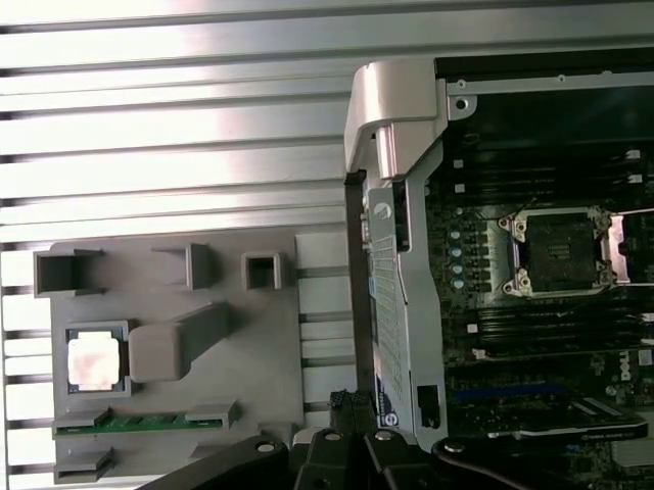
Q: Less than 200 mm from the camera: is that where the cpu located at (94,359) is?
A: No.
Q: How far does the green memory stick located at (144,420) lie from the point of view of this shot in mm?
A: 339 mm.
Q: Quick check: how far is the cpu located at (94,359) from the green memory stick located at (144,420) in mm?
A: 66 mm.
Q: camera to point (54,316) distance pls
Answer in mm.
A: 355 mm.
Q: Give me the range from the camera to point (272,56). Answer in mm.
A: 369 mm.
Q: Camera-to-point (456,159) range in mm?
A: 335 mm.
Q: What's the z-distance of point (113,93) from the camera in mm?
A: 368 mm.
